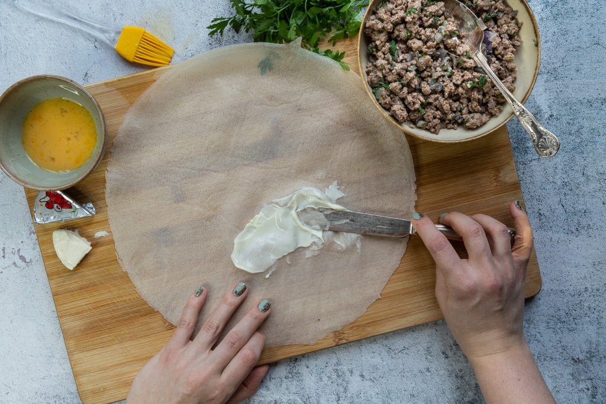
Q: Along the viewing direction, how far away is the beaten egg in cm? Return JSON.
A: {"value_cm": 49.8}
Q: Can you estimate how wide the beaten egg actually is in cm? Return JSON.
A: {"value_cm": 7.3}
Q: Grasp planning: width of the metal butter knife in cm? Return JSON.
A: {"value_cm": 2.0}
